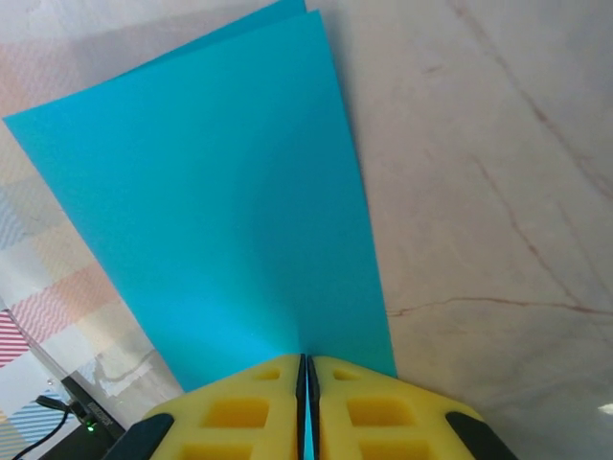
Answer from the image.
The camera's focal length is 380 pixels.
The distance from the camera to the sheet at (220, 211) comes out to 7.9 centimetres.
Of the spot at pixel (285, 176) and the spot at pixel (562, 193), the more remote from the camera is the spot at pixel (285, 176).
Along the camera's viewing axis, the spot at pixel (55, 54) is 10.0 centimetres out.
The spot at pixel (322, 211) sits 6.5 centimetres from the camera.
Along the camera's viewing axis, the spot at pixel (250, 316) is 9.5 centimetres out.
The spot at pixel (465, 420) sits 6.0 centimetres from the camera.
